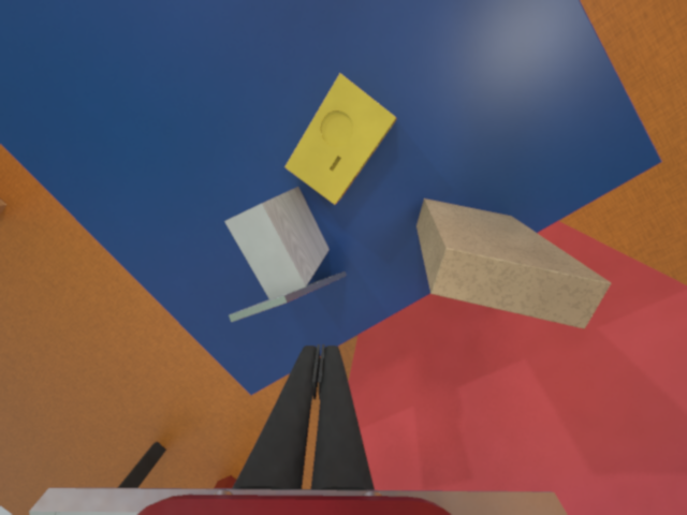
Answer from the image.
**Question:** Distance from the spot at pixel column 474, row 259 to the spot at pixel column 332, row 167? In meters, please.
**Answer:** 0.222

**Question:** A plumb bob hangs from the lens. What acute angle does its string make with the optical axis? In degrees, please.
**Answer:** 23

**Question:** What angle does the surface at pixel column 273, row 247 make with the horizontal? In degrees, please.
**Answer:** 0

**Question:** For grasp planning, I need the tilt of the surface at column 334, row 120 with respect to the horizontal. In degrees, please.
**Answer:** 0

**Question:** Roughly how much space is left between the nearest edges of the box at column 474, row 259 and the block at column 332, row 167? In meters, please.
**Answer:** 0.091

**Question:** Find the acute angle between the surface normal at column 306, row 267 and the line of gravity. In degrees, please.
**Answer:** 90

